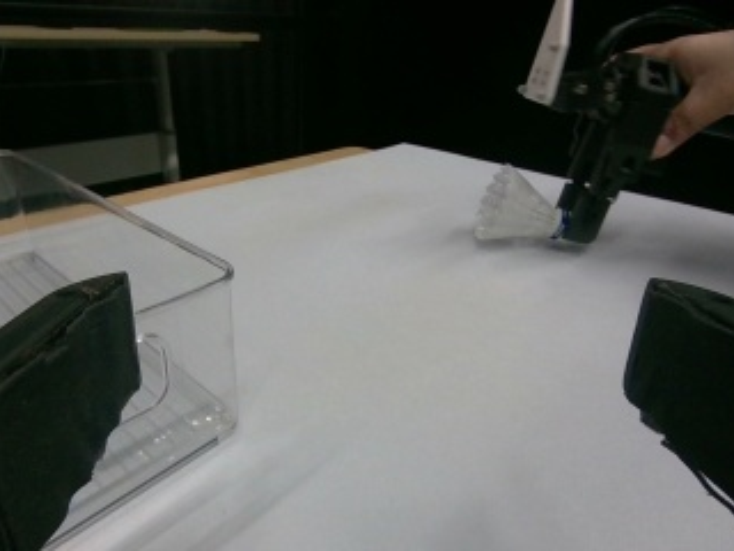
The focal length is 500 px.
- Would you say pixel 170,193 or the shuttlecock near 517,207 is farther from the camera?
- pixel 170,193
- Would you say pixel 379,281 or pixel 269,513 is farther from the camera?
- pixel 379,281
- Would you say pixel 629,455 or pixel 104,157 is farther from the camera?
- pixel 104,157
- Would you say pixel 308,501 or pixel 106,90 is farther from the camera?
- pixel 106,90
- how far apart pixel 104,157 and the shuttlecock near 517,207
(in mm) Roughly is fine.
- around 1718 mm
- Could you tell me how far apart pixel 269,513 and pixel 170,193 really are, in mm? Roughly is fine.
- around 445 mm
- What is the distance between pixel 629,455 and pixel 379,281, measured point to point, in mm? Roughly is fine.
- around 187 mm
- Between pixel 106,90 and pixel 308,501, what's the distance, in mm? Roughly is fine.
- around 2097 mm
